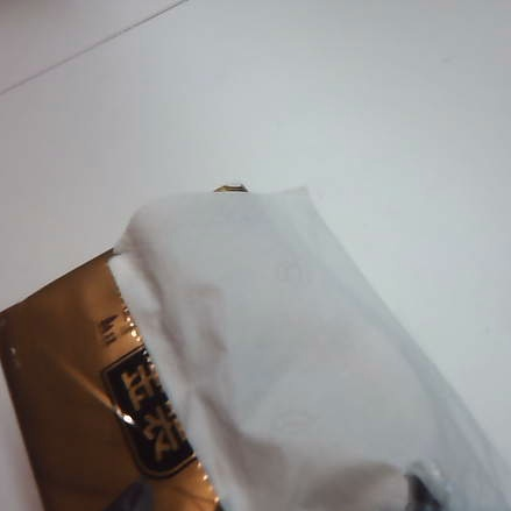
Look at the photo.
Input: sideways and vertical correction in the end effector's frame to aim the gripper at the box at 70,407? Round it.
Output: You'd move 7 centimetres left and 3 centimetres down.
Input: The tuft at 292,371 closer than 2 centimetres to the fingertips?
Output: no
